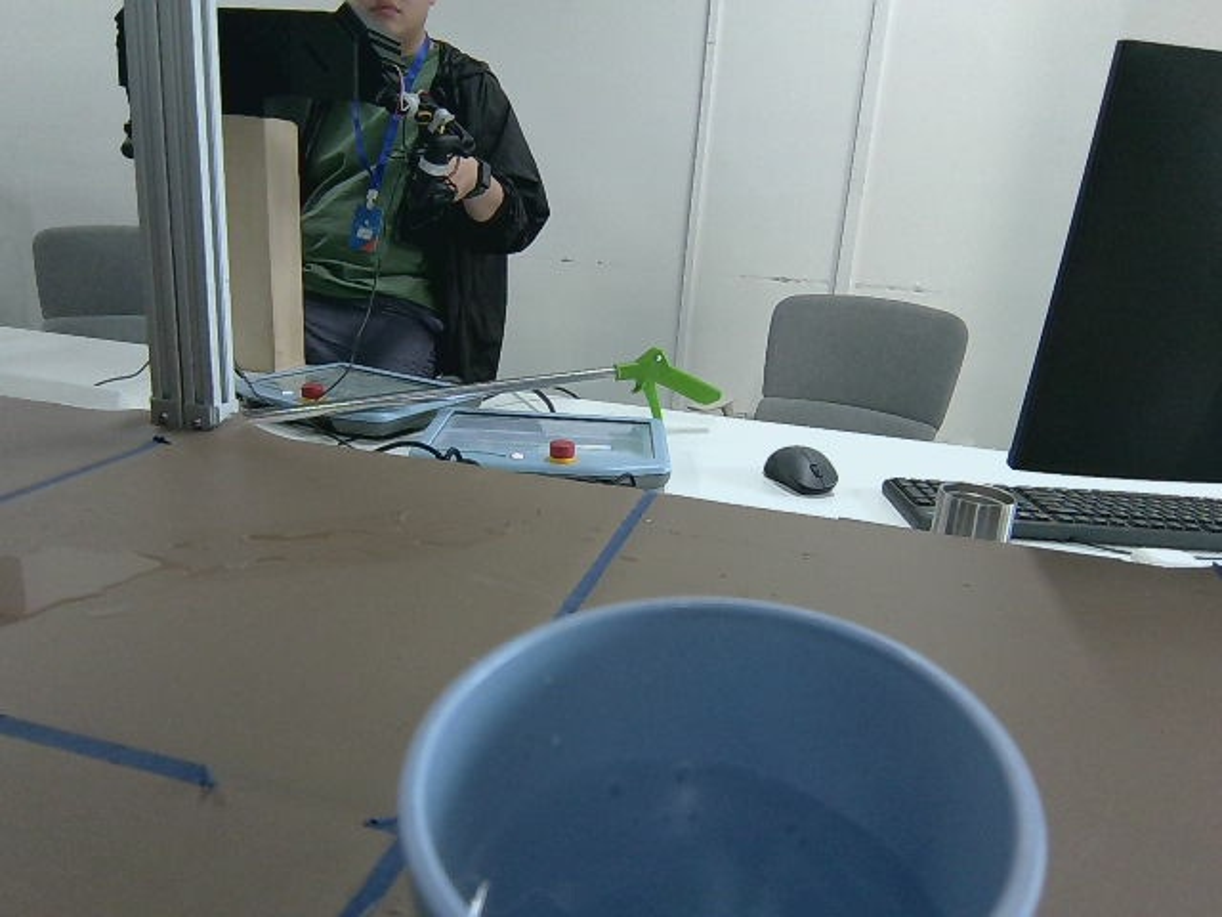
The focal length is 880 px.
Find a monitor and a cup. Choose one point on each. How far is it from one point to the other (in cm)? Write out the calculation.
Monitor: pixel (1121, 402), depth ≈ 67.4 cm
Cup: pixel (969, 511), depth ≈ 67.0 cm
Offset across the image ≈ 14.5 cm
Depth offset = 67.4 - 67.0 = 0.4 cm
Total distance = sqrt(offset across the image^2 + depth offset^2) = sqrt(14.5^2 + 0.4^2) = 14.5 cm
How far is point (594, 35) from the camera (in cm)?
240.8
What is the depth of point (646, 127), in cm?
244.0
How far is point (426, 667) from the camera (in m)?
0.423
